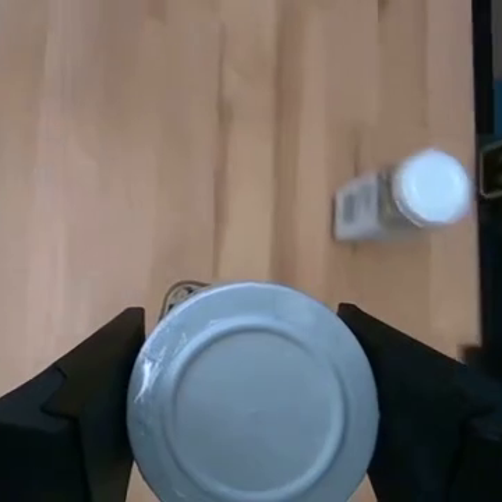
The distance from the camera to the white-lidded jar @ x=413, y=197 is 26.7 cm.
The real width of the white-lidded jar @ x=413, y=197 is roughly 4.3 cm.
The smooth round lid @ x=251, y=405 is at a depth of 7.8 cm.
